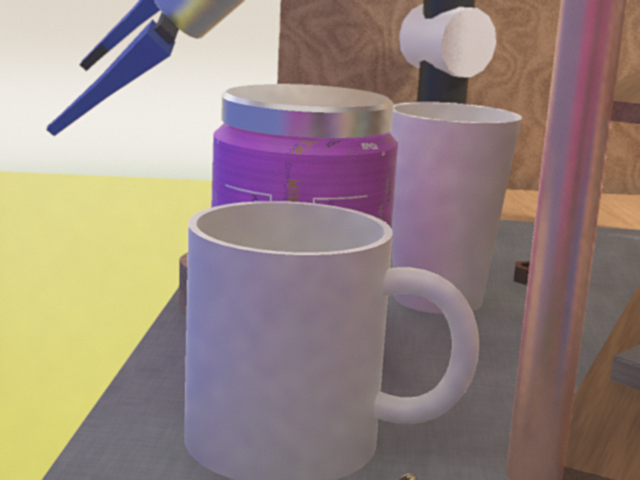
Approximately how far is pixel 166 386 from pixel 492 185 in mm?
210

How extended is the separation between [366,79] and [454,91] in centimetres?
9.7

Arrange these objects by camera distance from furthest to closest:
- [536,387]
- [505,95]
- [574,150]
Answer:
[505,95]
[536,387]
[574,150]

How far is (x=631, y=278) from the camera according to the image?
0.64m

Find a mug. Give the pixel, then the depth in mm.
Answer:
(301, 340), 350 mm

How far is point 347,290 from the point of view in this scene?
35.1 cm

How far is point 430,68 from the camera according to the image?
0.81 m

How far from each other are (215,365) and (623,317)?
0.28 m

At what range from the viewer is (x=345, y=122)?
426 millimetres

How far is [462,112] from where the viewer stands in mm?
584

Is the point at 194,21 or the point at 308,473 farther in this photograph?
the point at 194,21

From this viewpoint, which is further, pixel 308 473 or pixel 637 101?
pixel 308 473

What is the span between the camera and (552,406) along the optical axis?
36.4 cm

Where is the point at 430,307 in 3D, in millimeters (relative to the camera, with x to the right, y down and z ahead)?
(62, 38, 557)

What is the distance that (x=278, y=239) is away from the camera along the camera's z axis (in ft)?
1.37

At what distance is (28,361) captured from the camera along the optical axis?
2668mm

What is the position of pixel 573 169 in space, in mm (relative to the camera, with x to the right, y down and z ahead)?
(87, -24, 340)

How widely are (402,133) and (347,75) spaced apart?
1.136 ft
